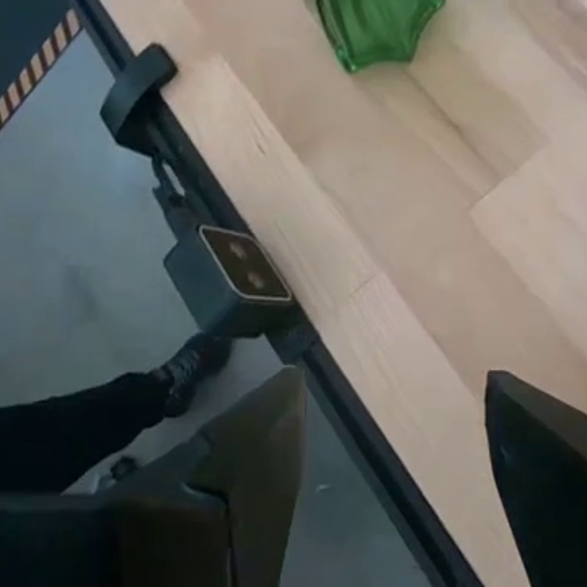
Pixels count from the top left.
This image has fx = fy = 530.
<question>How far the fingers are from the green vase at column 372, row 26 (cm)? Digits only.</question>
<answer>19.4</answer>
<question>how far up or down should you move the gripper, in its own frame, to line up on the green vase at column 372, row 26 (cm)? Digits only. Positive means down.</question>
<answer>-8.7</answer>
